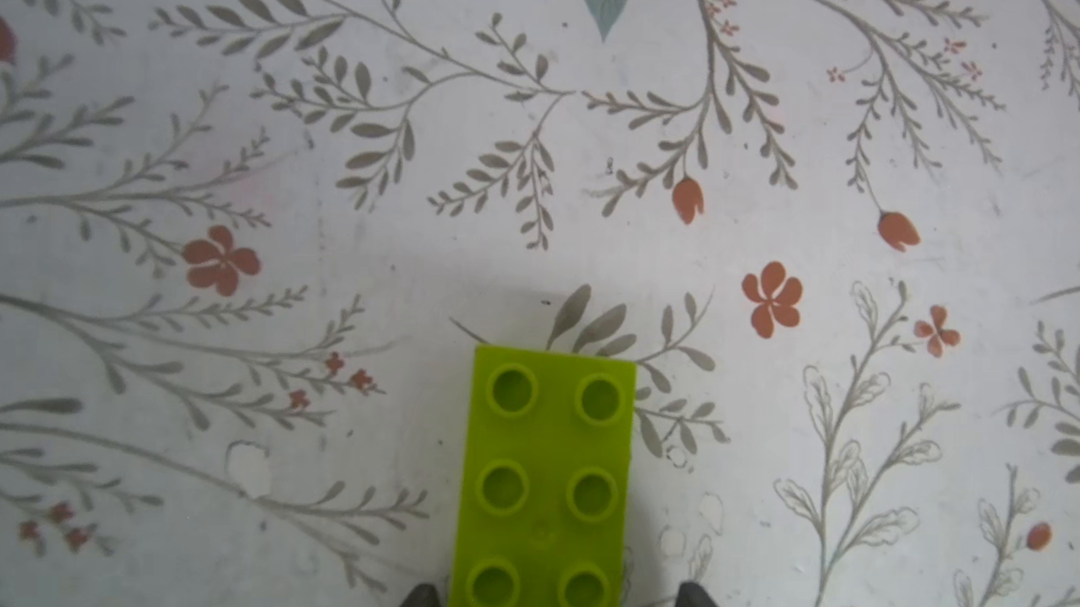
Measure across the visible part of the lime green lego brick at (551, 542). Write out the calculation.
Real span ≈ 2.9 cm
Edge pixels: (457, 533), (624, 549)
Apparent span = √((624 - 457)² + (549 - 533)²) = 168 px
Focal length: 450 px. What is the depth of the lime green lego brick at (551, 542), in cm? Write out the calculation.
Distance from the camera = focal length × real span / apparent span = 450 × 2.9 / 168 = 7.8 cm
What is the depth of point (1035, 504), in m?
0.110
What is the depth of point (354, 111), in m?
0.099
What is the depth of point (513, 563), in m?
0.076
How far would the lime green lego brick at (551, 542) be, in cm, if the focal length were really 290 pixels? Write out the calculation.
Distance from the camera = focal length × real span / apparent span = 290 × 2.9 / 168 = 5.0 cm
